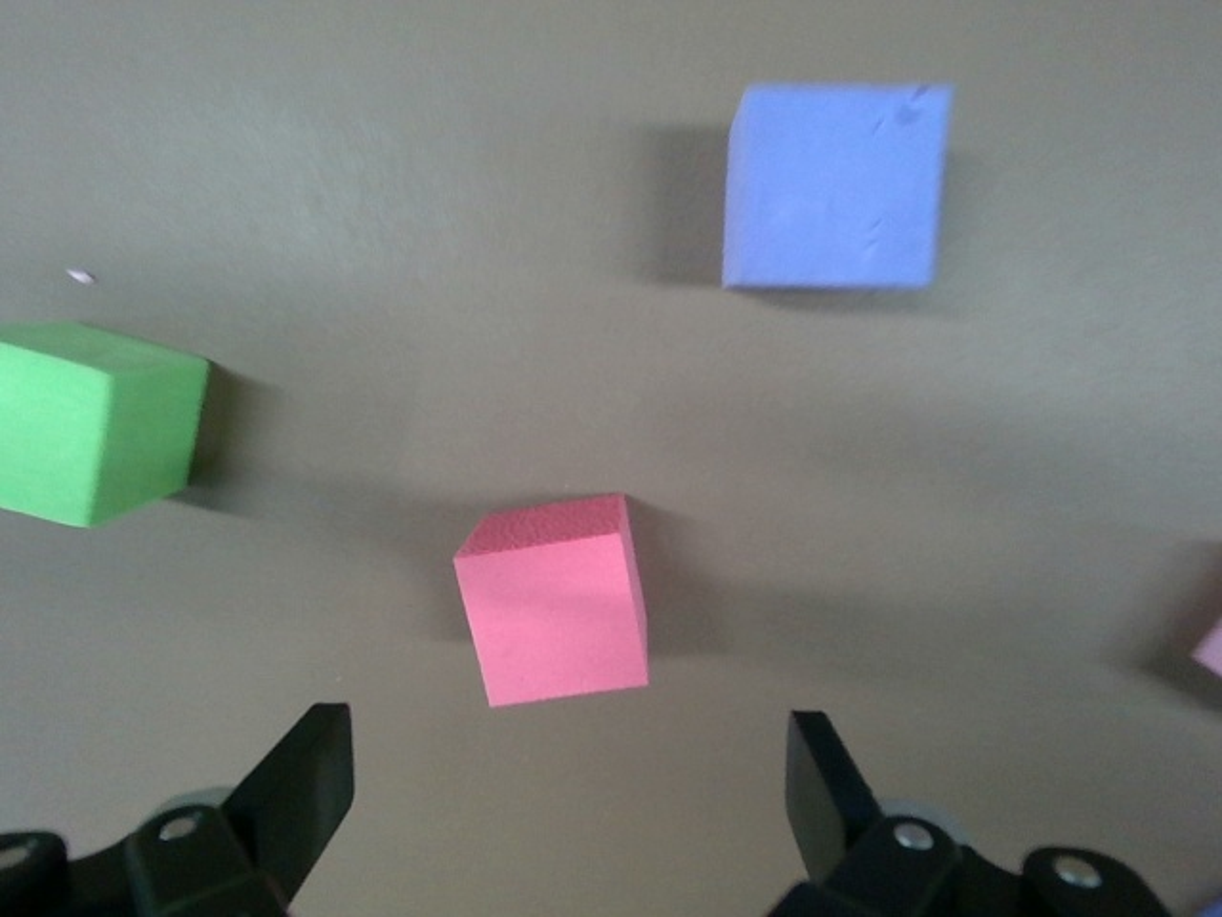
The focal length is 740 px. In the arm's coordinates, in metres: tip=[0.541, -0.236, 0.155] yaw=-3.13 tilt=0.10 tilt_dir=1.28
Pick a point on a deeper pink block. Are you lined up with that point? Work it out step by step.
Deeper pink block: pixel (548, 583)
Spot straight below the gripper: (596, 589)
Gap right in the image ≈ -0.017 m
Gap up in the image ≈ 0.002 m
Image right, in the arm's axes = (cos(yaw), sin(yaw)) = (cos(-3.13), sin(-3.13)) = (-1.000, -0.012)
Image up, in the arm's axes = (-sin(yaw), cos(yaw)) = (0.012, -1.000)
Move = gap right · image right + gap up · image up = -0.017 · (-1.000, -0.012) + 0.002 · (0.012, -1.000) = (0.017, -0.002) m
Target = tip + move = (0.541, -0.236) + (0.017, -0.002) = (0.558, -0.238) m
Distance to move = √(0.017² + (-0.002)²) = 0.017 m
Lined up (within 0.02 m)? 0.017 < 0.02, so yes
